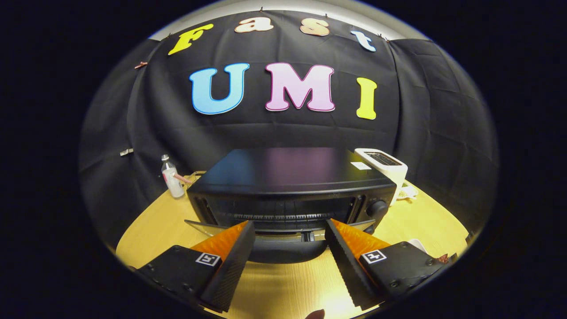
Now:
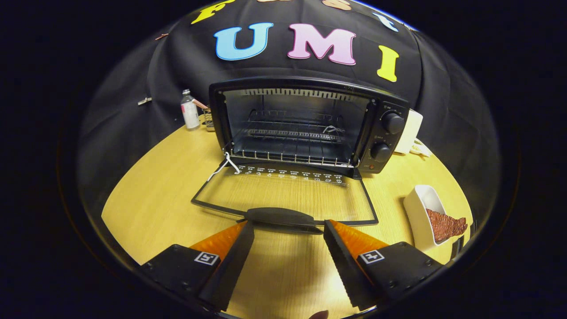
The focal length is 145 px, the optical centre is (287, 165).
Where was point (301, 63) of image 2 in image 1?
[280, 116]
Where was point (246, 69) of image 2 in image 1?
[224, 126]
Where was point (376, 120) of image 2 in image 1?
[363, 209]
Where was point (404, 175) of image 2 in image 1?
[390, 230]
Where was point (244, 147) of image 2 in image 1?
hidden
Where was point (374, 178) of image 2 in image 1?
hidden
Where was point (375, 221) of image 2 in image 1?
hidden
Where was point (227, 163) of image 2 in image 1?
hidden
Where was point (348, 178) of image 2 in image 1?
hidden
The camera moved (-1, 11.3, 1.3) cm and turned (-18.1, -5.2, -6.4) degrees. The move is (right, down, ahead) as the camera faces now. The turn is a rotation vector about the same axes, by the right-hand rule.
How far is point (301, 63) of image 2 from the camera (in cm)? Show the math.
Same point in image 1: (280, 116)
Lens distortion: too large to triangulate
Depth by eye ≈ 55.9 cm
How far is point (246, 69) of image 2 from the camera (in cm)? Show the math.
Same point in image 1: (224, 126)
Lens distortion: too large to triangulate
Depth by eye ≈ 58.1 cm
